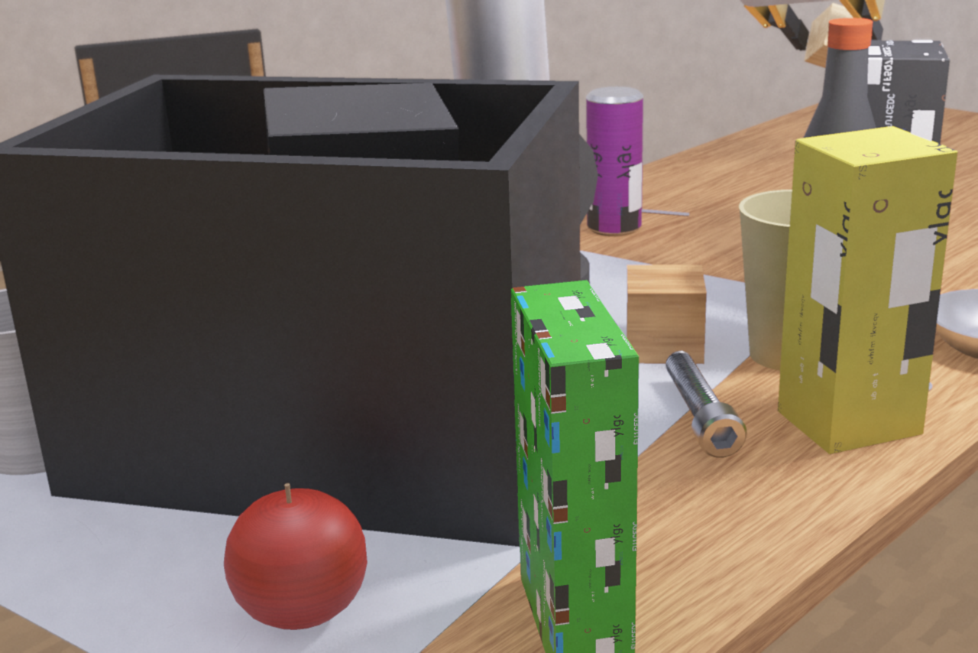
Measured from the camera, the bolt at (708,413) is 754 mm away.
The z-distance from the camera to the box at (576,467) is 524 mm.
The surface at (636,212) is more remote from the camera than the surface at (17,363) by 398 mm.
Comparing how far the surface at (466,150) and the can at (616,159) are from the camera, the farther is the can at (616,159).
